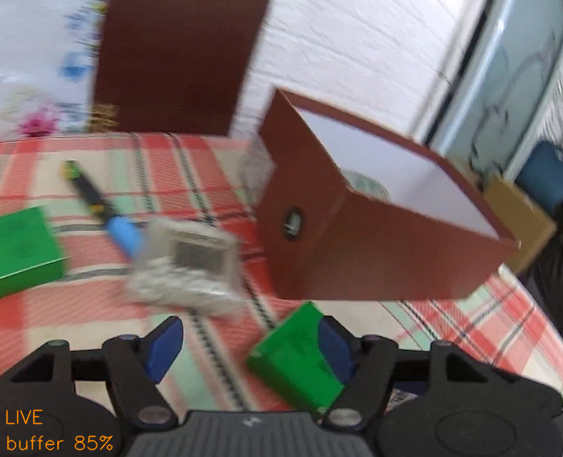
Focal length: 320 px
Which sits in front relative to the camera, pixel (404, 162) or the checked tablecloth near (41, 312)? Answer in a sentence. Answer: Pixel (404, 162) and the checked tablecloth near (41, 312) differ in depth, and the closer of them is the checked tablecloth near (41, 312).
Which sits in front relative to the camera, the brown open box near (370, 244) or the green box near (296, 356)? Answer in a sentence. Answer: Between the brown open box near (370, 244) and the green box near (296, 356), the one more in the foreground is the green box.
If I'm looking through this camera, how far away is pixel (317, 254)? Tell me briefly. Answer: The depth of pixel (317, 254) is 213 millimeters.
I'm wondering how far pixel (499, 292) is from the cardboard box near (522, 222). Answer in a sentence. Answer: Pixel (499, 292) lies at a distance from the cardboard box near (522, 222) of about 840 millimeters.
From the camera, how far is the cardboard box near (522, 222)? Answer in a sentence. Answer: Judging by eye, the cardboard box near (522, 222) is 990 millimeters from the camera.
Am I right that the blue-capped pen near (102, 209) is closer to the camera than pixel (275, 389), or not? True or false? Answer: false
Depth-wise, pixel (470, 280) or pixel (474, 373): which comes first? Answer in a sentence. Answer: Of pixel (470, 280) and pixel (474, 373), the camera is closer to pixel (474, 373).
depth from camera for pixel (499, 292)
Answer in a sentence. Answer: The distance between the camera and pixel (499, 292) comes out to 409 millimeters.
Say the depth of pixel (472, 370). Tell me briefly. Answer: The distance between the lens and pixel (472, 370) is 72 millimeters.
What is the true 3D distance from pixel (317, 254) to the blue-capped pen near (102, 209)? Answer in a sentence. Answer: Pixel (317, 254) and the blue-capped pen near (102, 209) sit about 168 millimeters from each other.
